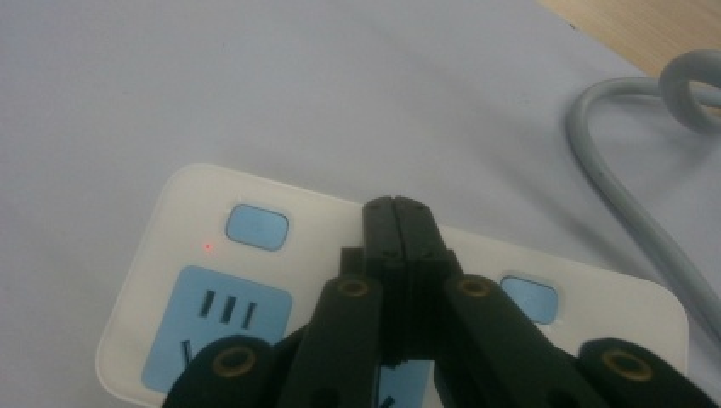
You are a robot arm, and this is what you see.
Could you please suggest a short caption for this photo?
Robot gripper above a power strip
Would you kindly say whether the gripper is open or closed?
It is closed.
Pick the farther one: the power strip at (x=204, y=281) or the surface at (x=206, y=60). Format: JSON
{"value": "surface at (x=206, y=60)"}
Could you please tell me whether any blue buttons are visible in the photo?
Yes, there are blue buttons in view.
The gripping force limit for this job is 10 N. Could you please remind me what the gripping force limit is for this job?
10 N
